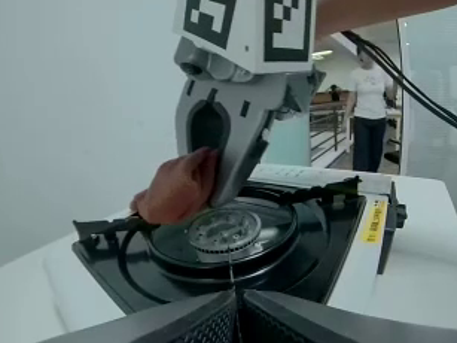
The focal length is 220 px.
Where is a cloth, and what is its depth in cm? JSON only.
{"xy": [176, 191], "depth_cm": 15.9}
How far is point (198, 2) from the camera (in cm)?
12.3
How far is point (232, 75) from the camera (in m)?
0.15
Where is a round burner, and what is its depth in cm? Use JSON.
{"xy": [225, 233], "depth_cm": 18.2}
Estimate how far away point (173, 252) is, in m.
0.16
